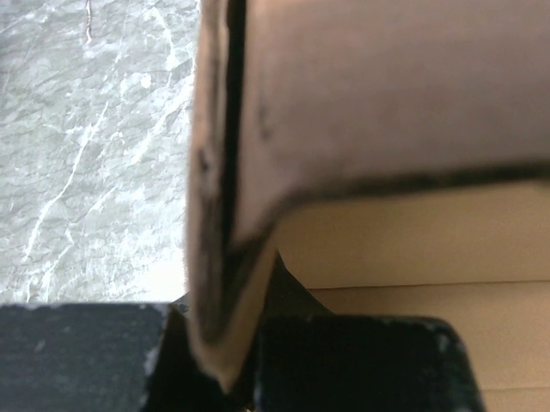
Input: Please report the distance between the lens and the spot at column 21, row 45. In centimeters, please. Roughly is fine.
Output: around 28 centimeters
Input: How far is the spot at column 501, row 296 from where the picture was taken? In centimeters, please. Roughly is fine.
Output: around 20 centimeters
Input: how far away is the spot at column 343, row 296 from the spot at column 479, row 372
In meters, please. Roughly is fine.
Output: around 0.09 meters
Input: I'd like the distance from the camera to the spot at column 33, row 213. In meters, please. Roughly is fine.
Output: around 0.25 meters
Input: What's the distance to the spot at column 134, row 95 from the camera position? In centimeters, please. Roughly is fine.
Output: around 26 centimeters
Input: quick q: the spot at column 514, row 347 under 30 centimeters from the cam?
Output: yes
